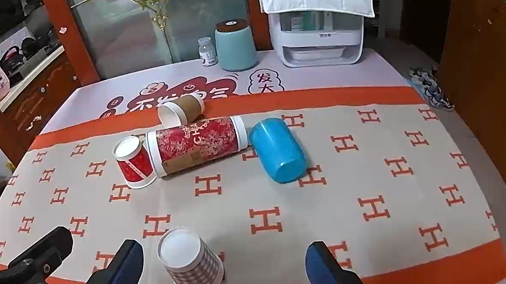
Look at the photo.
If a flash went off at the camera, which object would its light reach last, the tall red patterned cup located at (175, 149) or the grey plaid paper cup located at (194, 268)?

The tall red patterned cup.

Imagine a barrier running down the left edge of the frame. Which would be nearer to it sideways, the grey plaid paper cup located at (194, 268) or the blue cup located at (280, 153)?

The grey plaid paper cup.

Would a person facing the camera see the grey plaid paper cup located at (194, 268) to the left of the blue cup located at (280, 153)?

No.

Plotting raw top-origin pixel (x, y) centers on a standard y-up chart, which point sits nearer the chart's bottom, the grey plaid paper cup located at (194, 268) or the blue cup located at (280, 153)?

The blue cup.

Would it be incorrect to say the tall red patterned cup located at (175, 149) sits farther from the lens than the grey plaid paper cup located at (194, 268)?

No.

